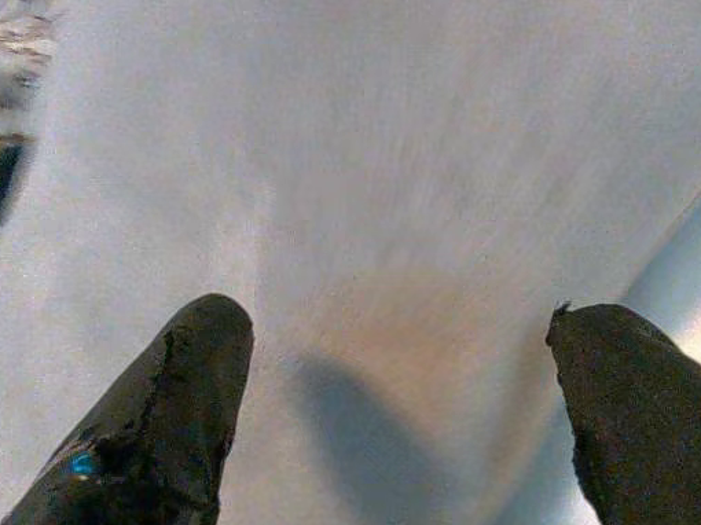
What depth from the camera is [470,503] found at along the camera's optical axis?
141mm

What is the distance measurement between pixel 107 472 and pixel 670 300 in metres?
0.135

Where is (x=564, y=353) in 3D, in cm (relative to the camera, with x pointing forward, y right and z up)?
(9.7, 3.8, -1.6)

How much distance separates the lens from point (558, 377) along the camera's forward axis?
0.328 feet

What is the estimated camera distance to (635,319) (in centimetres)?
8.8

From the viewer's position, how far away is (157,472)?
0.209 ft

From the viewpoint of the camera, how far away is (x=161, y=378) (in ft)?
0.239

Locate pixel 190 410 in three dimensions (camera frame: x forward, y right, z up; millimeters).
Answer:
(72, -21, -19)

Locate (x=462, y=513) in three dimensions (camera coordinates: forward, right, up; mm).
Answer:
(141, 29, -65)

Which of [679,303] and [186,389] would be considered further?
[679,303]

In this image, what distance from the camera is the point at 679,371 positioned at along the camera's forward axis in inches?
2.89

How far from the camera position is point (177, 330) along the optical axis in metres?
0.084

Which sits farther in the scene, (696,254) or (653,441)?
(696,254)

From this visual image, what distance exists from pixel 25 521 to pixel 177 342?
2.9 centimetres

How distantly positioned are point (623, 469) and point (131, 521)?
0.063 meters

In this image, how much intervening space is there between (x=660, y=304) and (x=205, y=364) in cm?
11.7

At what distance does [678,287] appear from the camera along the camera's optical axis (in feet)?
0.460

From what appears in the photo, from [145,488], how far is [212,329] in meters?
0.030

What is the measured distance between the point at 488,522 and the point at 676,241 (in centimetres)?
8.7

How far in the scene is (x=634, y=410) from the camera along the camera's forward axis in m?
0.074
